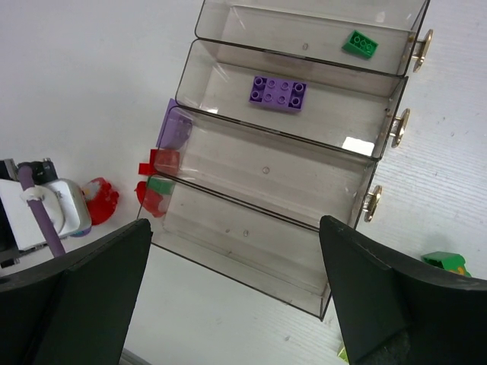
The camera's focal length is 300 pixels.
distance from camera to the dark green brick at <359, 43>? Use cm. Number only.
33.3
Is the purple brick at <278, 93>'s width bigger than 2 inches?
nope
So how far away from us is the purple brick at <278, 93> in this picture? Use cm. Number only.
34.8
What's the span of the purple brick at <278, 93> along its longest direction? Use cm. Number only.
6.4
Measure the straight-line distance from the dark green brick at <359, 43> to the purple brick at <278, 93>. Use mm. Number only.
104
